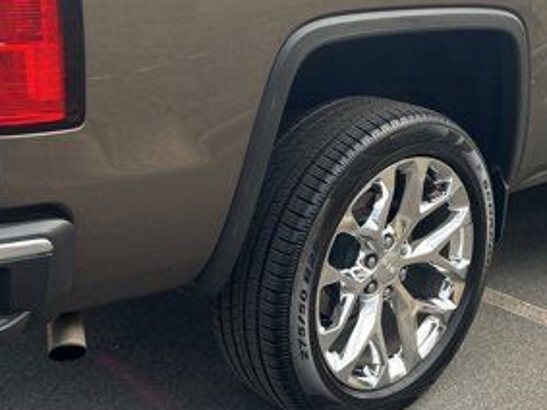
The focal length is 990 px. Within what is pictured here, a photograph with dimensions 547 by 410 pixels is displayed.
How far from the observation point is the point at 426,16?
258 cm

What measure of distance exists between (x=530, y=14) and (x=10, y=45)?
5.24 feet

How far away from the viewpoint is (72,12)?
1978mm

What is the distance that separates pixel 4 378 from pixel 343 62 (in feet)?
4.53

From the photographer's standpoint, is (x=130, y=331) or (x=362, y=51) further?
(x=130, y=331)

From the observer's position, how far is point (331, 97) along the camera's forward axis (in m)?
2.82

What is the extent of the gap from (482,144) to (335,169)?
0.89 m

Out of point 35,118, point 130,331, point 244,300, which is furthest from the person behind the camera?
point 130,331

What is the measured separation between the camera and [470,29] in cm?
278

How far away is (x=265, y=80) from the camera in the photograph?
2284 millimetres

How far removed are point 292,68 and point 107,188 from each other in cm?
51

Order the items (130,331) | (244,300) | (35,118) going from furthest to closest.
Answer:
(130,331), (244,300), (35,118)

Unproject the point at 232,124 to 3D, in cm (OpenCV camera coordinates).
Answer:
(-9, -18, 227)

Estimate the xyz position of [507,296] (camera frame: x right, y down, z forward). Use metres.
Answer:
(0.88, 0.35, 3.68)

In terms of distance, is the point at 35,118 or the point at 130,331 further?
the point at 130,331

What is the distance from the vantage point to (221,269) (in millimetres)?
2440

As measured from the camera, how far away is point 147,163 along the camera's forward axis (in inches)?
85.7

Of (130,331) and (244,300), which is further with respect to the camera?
(130,331)

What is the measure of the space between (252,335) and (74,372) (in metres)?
0.84

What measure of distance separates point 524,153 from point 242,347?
46.1 inches

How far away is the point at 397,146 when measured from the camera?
2.58 m

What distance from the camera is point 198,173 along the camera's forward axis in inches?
88.9

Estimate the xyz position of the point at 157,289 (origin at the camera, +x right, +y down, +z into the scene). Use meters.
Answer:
(-0.27, 0.20, 2.41)
